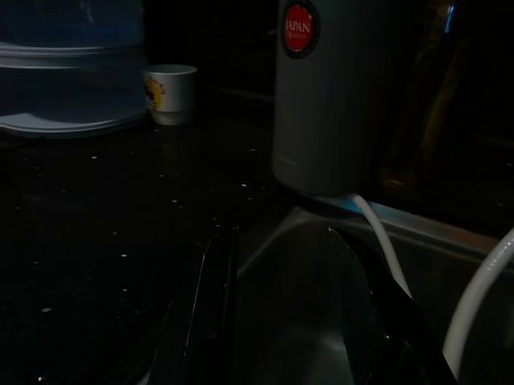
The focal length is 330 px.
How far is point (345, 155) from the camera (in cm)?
32.0
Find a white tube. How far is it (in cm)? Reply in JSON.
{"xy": [463, 318], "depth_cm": 19.6}
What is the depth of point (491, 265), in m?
0.203
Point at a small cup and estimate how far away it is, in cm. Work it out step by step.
Position in the image: (170, 83)
Opposite edges: (146, 95), (194, 95)
Apparent size = 194 - 146 = 48 px
True size ≈ 7.1 cm
Distance = focal length * true size / apparent size = 330 * 7.1 / 48 = 48.8 cm
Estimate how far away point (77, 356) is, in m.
0.180
